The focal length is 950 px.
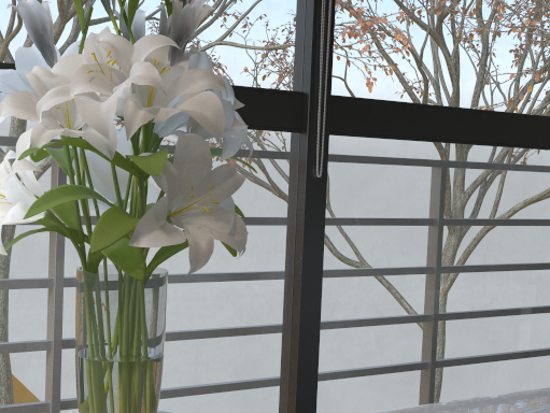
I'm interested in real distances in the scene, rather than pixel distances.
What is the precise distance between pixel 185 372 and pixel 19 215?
2.04 m

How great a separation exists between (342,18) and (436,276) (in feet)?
6.10

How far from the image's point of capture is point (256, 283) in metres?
3.48

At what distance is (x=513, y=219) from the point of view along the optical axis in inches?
204

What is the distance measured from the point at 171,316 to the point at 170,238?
213cm

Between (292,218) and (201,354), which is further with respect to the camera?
(292,218)

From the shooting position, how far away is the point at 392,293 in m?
17.0

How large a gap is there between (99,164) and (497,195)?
15.1 m

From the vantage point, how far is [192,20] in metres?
1.38

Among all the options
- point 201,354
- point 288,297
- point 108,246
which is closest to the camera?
point 108,246

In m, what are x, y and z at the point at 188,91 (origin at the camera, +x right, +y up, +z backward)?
(-0.12, 0.16, -1.38)

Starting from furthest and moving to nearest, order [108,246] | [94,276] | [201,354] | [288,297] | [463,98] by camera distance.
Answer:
1. [288,297]
2. [463,98]
3. [201,354]
4. [94,276]
5. [108,246]

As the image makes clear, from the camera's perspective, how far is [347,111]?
2.27m

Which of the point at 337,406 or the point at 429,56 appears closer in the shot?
the point at 337,406

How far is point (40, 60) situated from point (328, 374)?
358 cm

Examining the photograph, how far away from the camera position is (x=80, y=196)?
1.35 meters

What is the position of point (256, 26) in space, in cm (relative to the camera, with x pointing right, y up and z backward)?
(-7, 68, -363)

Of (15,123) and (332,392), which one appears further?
(15,123)

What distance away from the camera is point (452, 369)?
3.60m

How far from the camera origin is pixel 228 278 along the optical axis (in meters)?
5.13

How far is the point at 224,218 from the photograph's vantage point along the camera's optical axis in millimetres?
1416

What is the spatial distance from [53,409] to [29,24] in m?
3.89

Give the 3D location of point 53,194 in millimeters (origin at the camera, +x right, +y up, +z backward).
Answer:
(-309, 17, -1352)
